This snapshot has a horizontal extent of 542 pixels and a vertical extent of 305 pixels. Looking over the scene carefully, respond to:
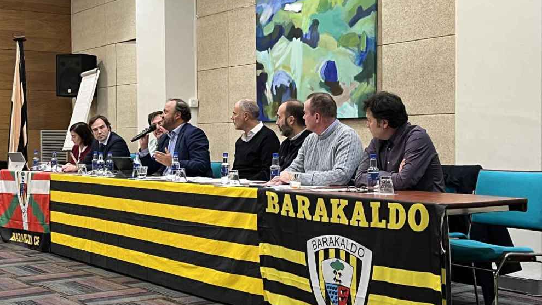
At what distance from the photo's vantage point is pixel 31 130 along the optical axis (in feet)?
34.2

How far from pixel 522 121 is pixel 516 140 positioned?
0.13 m

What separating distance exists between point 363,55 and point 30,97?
6440 millimetres

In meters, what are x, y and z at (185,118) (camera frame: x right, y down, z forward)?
(-0.70, -0.29, 5.66)

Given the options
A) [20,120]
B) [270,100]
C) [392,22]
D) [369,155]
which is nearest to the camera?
[369,155]

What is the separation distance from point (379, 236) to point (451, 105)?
247cm

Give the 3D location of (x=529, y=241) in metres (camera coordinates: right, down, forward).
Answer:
(1.68, 0.58, 4.44)

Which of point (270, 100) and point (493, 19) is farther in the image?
point (270, 100)

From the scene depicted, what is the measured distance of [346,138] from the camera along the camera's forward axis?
405 centimetres

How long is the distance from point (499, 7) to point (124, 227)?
2960 millimetres

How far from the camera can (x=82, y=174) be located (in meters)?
5.55

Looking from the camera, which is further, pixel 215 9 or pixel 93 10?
pixel 93 10

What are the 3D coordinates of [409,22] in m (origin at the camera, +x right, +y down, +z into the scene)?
(1.11, -1.04, 5.46)

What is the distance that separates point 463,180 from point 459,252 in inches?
45.2

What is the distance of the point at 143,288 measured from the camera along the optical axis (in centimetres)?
438

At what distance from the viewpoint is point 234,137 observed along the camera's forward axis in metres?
7.39

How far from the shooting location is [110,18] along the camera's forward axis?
9558 millimetres

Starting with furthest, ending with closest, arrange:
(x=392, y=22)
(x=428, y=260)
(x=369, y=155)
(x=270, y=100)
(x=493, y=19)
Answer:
(x=270, y=100), (x=392, y=22), (x=493, y=19), (x=369, y=155), (x=428, y=260)

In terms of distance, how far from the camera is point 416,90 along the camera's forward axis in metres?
5.41

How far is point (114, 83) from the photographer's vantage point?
31.4 ft

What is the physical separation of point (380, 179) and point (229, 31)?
456 cm

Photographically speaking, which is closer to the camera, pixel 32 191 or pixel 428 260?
pixel 428 260

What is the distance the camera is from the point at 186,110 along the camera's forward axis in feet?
18.5
